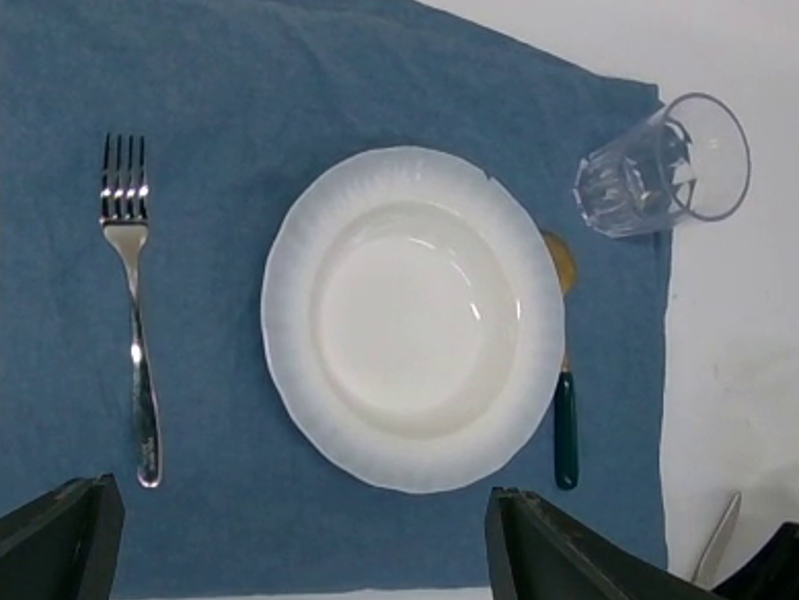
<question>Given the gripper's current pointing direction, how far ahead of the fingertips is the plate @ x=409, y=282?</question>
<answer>The fingertips would come level with the plate @ x=409, y=282 after a forward move of 12.2 in.</answer>
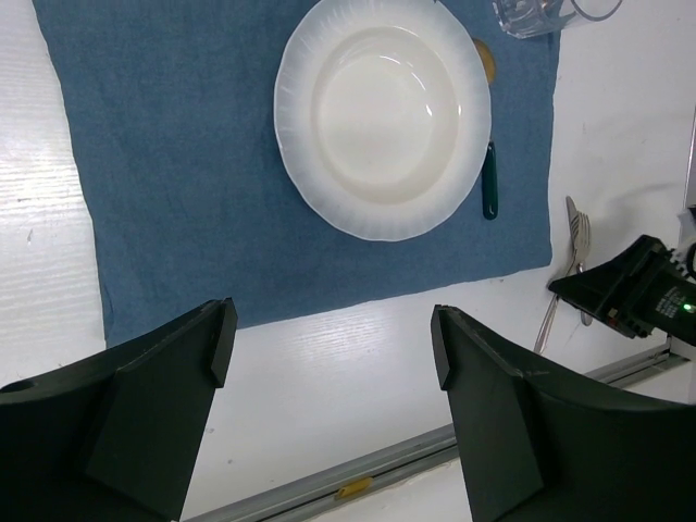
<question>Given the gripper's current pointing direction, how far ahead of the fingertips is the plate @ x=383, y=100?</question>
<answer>The fingertips would come level with the plate @ x=383, y=100 after a forward move of 10.8 in.</answer>
